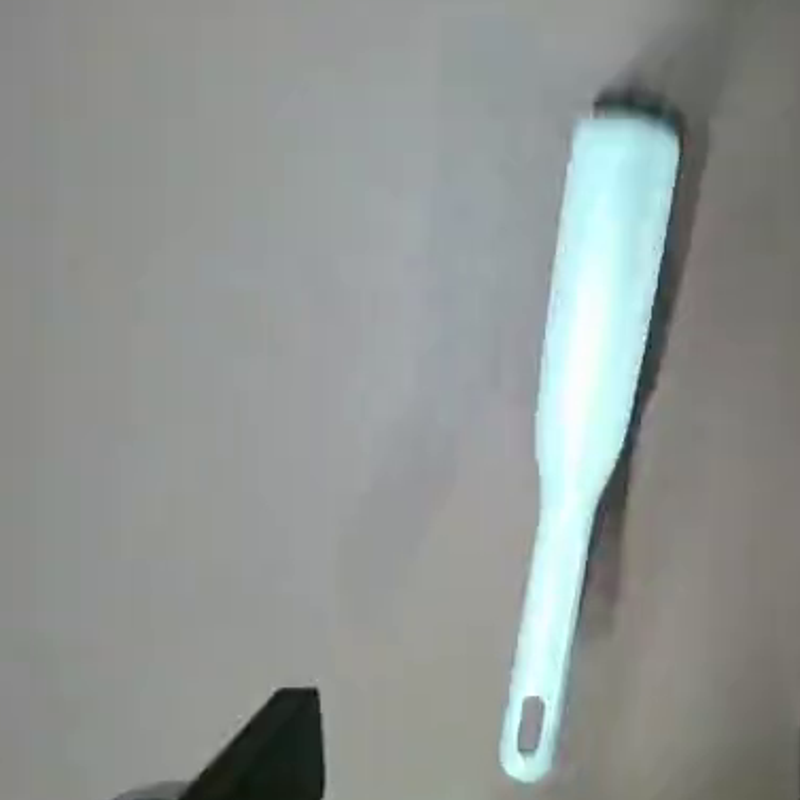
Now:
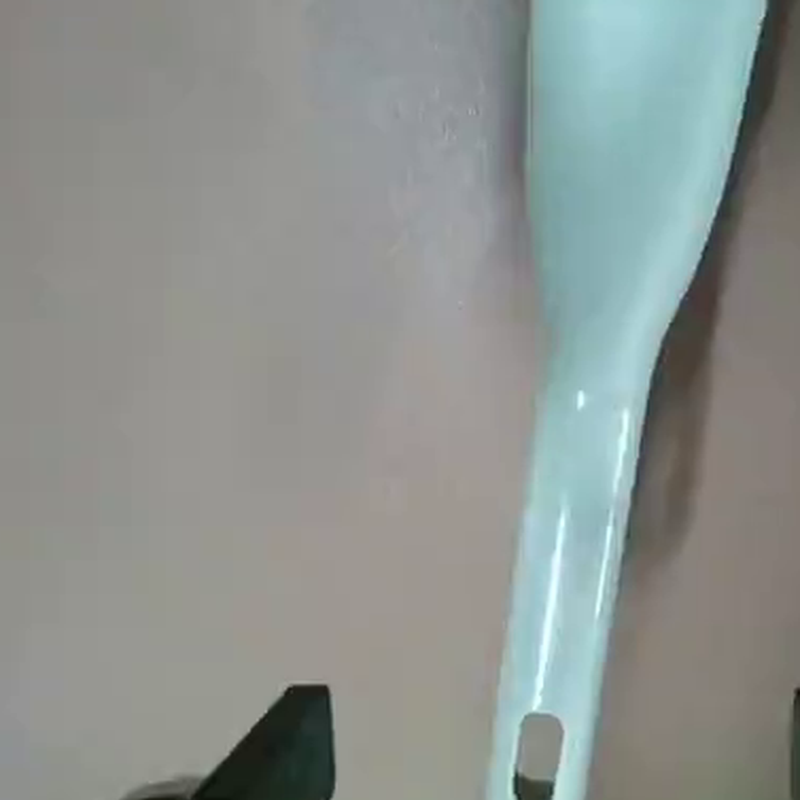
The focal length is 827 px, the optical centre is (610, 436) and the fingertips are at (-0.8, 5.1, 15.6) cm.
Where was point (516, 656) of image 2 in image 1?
[522, 652]
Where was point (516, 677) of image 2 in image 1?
[521, 668]
